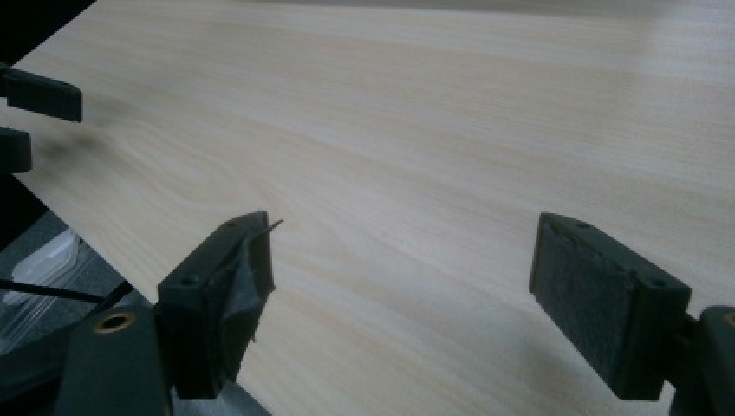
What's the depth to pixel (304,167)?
19.6 centimeters.
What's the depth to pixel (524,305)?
12.9 centimeters.
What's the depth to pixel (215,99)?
25.6 centimeters.
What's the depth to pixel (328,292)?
15.5 centimeters.
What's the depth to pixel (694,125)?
14.3 centimeters.
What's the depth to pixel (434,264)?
14.7 centimeters.
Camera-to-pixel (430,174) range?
16.9 centimeters.
